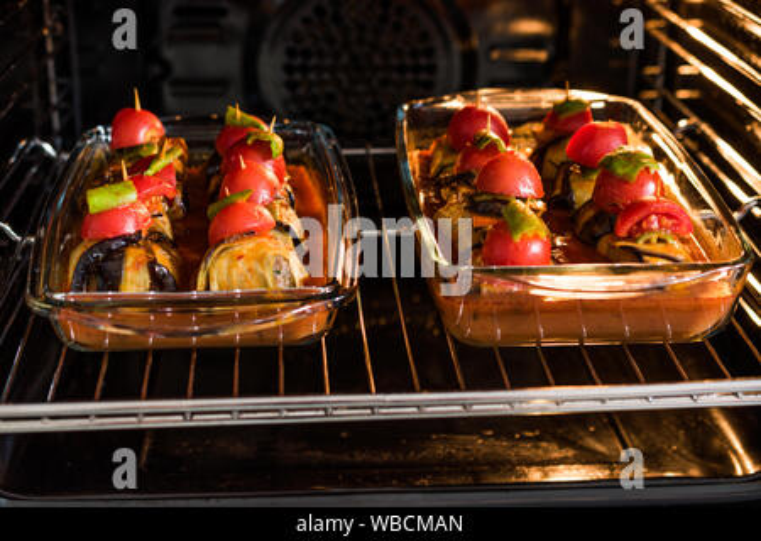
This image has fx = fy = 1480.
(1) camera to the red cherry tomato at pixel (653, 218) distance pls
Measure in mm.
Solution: approximately 895mm
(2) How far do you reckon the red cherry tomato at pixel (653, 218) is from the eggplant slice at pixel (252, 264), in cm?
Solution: approximately 24.3cm
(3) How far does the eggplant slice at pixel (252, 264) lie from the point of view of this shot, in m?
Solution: approximately 0.870m
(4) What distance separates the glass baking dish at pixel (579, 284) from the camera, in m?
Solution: approximately 0.816m
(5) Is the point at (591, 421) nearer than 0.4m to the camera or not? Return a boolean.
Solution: false
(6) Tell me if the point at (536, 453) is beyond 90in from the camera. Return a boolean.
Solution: false
